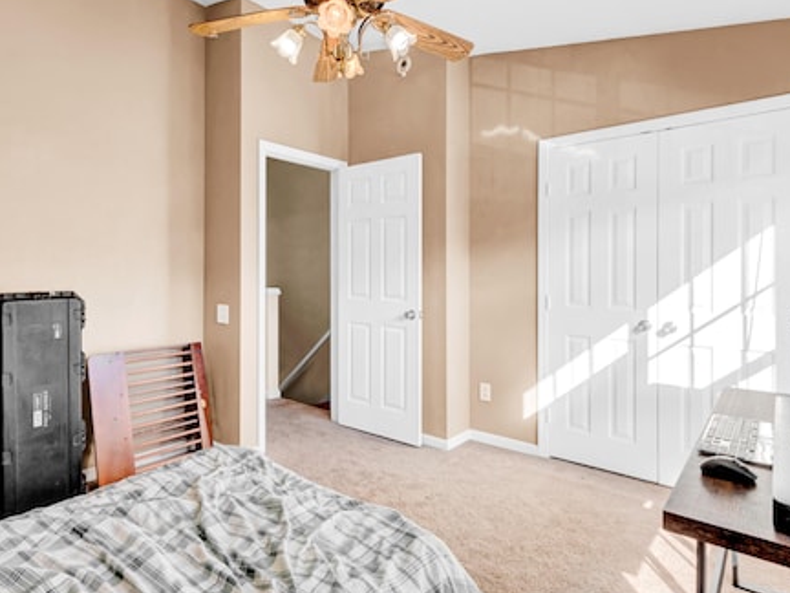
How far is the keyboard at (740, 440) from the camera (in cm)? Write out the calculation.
Edges: (698, 441), (773, 453)
True size: about 25.0 cm
Apparent size = sqrt((773 - 698)^2 + (453 - 441)^2) = 76 px
Focal length: about 550 px
Distance from the camera = focal length * true size / apparent size = 550 * 25.0 / 76 = 180.9 cm
